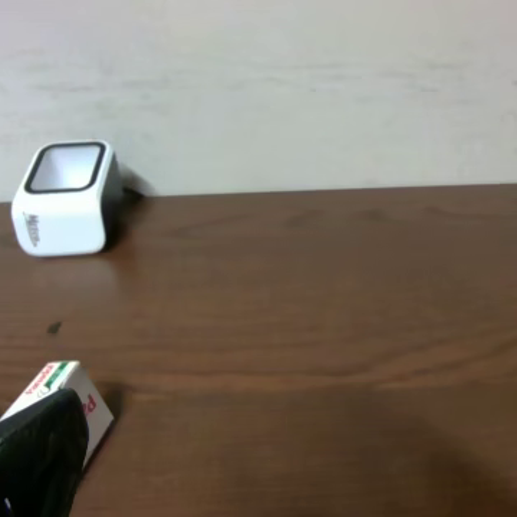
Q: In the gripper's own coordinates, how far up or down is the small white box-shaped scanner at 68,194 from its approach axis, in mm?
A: down by 64
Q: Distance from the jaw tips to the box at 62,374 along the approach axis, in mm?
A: 140
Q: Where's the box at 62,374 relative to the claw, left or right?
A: left
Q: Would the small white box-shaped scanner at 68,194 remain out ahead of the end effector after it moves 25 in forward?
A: no
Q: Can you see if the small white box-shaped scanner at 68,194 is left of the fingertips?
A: yes
